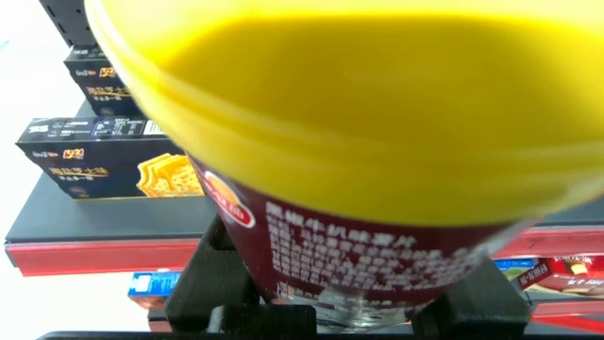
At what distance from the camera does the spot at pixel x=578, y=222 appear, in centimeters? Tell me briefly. 38.5 centimeters, roughly.
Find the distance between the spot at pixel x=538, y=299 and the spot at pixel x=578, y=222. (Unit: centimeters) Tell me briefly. Approximately 45.1 centimeters.
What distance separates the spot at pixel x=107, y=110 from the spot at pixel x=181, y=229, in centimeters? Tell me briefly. They're about 22.3 centimeters apart.
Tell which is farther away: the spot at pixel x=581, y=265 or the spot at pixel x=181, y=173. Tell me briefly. The spot at pixel x=581, y=265, it's more distant.
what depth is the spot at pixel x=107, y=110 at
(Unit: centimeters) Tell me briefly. The spot at pixel x=107, y=110 sits about 43.5 centimeters away.
